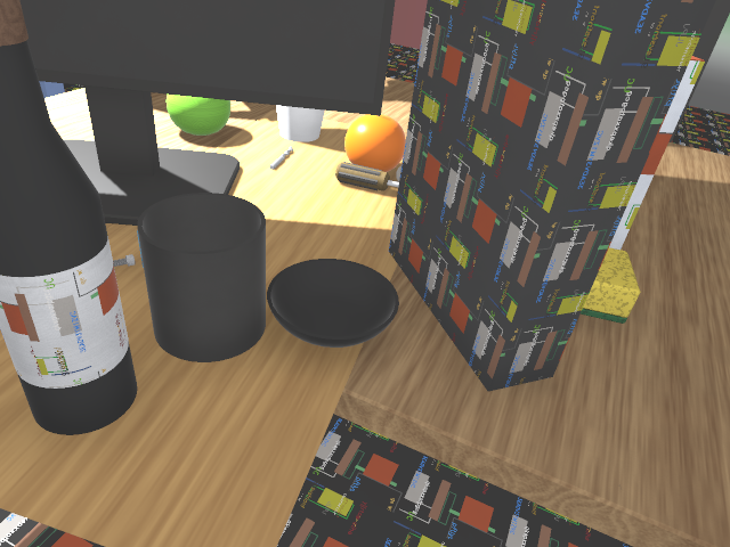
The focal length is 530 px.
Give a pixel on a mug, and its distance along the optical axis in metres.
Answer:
(207, 285), 0.337 metres

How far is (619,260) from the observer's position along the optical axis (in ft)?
1.581

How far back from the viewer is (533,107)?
11.76 inches

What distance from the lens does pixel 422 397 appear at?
0.369m

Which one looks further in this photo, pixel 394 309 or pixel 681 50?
pixel 394 309

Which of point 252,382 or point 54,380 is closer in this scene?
point 54,380

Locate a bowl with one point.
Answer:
(332, 302)

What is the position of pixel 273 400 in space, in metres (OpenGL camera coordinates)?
(-0.061, -0.084, -0.352)

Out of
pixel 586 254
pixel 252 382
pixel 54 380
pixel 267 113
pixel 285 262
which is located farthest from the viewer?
pixel 267 113

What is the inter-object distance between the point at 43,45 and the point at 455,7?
381 millimetres

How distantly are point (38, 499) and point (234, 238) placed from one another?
0.205 m

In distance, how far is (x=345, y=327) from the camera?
1.358ft

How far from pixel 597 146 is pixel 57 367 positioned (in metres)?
0.309

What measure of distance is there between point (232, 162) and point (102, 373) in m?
0.374

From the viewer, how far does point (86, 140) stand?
0.632 metres

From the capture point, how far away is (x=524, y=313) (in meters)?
0.341

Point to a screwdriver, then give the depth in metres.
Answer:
(364, 177), 0.616 metres

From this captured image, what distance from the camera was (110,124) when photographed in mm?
543

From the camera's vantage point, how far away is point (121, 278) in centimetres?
44.1

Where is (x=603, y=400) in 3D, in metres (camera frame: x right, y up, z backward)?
(0.173, -0.092, -0.385)
